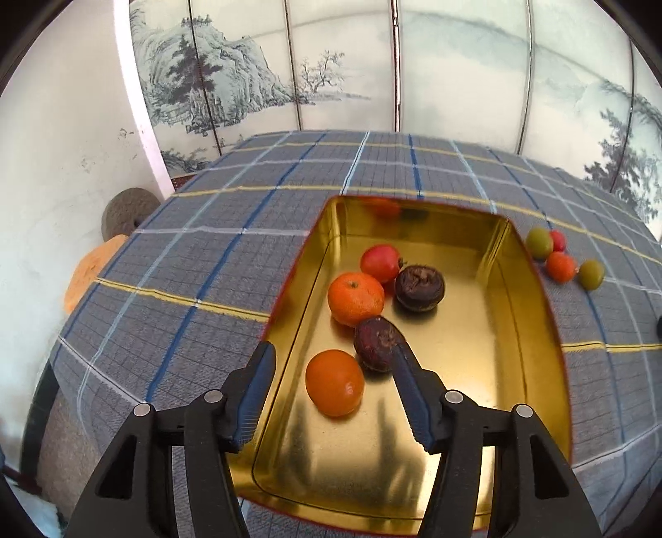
Comparing the surface at <425, 337> and the orange at <335, 383>, the more distant object is the surface at <425, 337>.
When the red tomato at <380, 263> and the surface at <464, 370> are compared by camera distance, the farther is the red tomato at <380, 263>.
Of the surface at <463, 184> and the mandarin at <356, 299>, the one farther from the camera is the surface at <463, 184>.
From where the picture was taken, the gold tin tray at <517, 373> is about 14 cm away.
The actual distance between the gold tin tray at <517, 373> and the red tomato at <380, 263> is close to 14 cm.
The additional distance from the camera to the surface at <184, 241>, beyond the surface at <203, 369>, is 12 cm.
